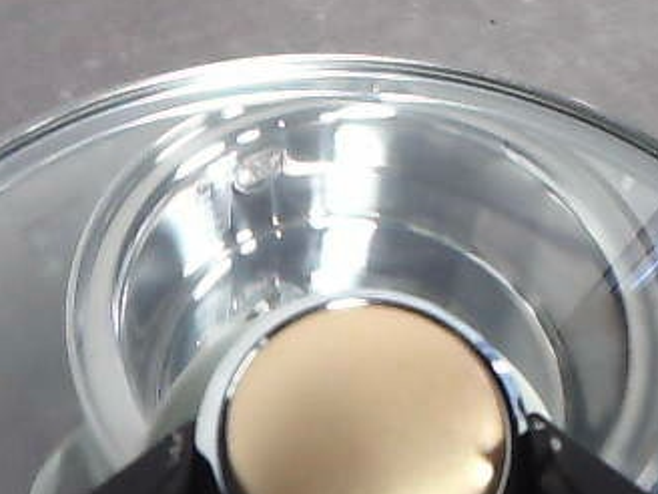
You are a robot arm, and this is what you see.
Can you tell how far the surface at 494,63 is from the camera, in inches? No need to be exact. I'd estimate 25 inches.
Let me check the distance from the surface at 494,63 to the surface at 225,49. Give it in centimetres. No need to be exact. Just about 18 centimetres.
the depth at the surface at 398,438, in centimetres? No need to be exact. Somewhere near 11 centimetres.
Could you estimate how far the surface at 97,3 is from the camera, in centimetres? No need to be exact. It's roughly 64 centimetres from the lens.
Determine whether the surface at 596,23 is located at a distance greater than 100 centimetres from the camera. no
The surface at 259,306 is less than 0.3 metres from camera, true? yes
